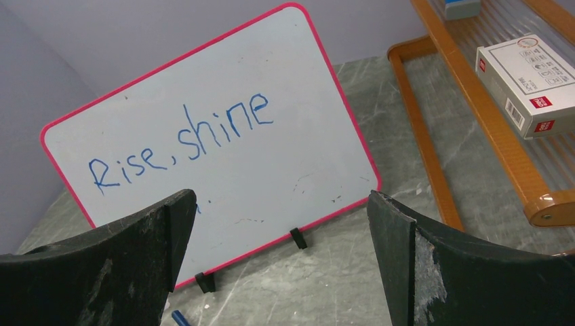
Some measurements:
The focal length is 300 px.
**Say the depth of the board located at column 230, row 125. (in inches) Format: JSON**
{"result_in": 16.3}

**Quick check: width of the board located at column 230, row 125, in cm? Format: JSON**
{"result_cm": 29.7}

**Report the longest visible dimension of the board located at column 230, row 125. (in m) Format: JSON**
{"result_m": 0.416}

